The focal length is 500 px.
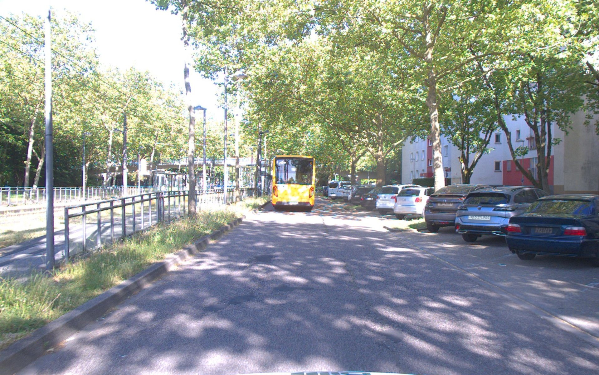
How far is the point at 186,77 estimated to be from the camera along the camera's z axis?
16.5 meters

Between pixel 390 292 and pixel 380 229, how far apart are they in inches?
439

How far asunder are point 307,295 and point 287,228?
34.9ft

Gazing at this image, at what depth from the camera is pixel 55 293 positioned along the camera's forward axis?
585 centimetres

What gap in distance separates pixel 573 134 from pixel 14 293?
3699 centimetres

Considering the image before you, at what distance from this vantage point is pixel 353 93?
30255 millimetres

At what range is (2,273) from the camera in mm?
4861

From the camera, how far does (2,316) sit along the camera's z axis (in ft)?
16.0

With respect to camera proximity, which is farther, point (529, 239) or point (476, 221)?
point (476, 221)

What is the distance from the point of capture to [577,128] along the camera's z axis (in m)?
34.6

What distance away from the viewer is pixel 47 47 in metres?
8.21

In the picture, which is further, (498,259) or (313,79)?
(313,79)

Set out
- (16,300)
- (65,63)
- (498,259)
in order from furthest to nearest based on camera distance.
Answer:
(65,63) > (498,259) > (16,300)

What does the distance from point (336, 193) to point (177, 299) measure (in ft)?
158

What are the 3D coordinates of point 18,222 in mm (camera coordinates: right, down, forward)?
(-11247, 1419, 19835)

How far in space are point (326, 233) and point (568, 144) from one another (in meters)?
26.7

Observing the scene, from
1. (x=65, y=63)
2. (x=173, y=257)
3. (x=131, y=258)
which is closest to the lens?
(x=131, y=258)

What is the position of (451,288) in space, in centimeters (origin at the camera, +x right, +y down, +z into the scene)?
(222, 150, 760)

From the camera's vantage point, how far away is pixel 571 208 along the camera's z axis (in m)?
10.1

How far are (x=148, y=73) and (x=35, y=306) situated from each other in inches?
1471

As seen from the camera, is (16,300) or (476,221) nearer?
(16,300)

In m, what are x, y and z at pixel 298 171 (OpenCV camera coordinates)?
(-0.38, -0.72, 29.44)

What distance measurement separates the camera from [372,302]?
22.3ft
